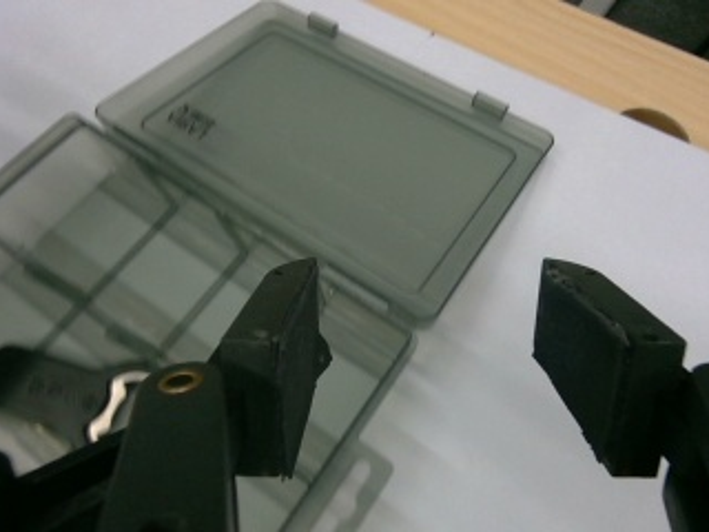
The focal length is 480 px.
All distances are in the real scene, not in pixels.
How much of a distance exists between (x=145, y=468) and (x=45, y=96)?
318 millimetres

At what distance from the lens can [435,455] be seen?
0.661ft

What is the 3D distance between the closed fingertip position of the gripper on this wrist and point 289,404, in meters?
0.047

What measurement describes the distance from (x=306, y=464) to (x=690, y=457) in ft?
0.543

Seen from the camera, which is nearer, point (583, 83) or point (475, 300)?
point (475, 300)

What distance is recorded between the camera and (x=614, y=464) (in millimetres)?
73

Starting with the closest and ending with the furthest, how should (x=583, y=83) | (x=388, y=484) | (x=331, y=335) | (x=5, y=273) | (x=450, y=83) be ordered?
1. (x=388, y=484)
2. (x=331, y=335)
3. (x=5, y=273)
4. (x=450, y=83)
5. (x=583, y=83)

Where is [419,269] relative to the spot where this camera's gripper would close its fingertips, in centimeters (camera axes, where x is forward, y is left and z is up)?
(12.3, -1.5, 0.5)

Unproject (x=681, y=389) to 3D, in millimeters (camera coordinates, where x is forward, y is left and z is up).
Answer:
(67, -48, -18)

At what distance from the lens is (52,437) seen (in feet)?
0.709

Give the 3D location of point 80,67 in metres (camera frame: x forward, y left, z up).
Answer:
(0.307, 0.168, 0.122)

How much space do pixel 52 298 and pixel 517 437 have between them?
0.227 meters

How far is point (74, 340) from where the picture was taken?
23.3cm

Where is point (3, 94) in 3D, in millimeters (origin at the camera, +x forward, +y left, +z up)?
(301, 209, 103)

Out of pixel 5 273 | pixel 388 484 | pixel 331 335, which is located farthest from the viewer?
pixel 5 273

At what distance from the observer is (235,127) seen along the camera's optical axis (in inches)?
10.86

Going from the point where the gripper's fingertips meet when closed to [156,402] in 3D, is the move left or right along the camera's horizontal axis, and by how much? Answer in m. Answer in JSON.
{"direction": "left", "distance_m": 0.043}

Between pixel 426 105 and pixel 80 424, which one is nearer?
pixel 80 424

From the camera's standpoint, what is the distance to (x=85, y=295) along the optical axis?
0.242 metres

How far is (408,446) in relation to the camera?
20.4 centimetres

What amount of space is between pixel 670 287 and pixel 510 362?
0.089m

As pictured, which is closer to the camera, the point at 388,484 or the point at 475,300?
the point at 388,484

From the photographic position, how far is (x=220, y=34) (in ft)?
1.013

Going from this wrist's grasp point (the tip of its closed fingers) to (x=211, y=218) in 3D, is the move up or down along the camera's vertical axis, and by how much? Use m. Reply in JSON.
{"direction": "up", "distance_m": 0.031}

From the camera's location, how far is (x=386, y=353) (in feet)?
0.719

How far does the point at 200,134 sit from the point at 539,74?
0.218m

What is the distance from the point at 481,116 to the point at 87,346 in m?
0.233
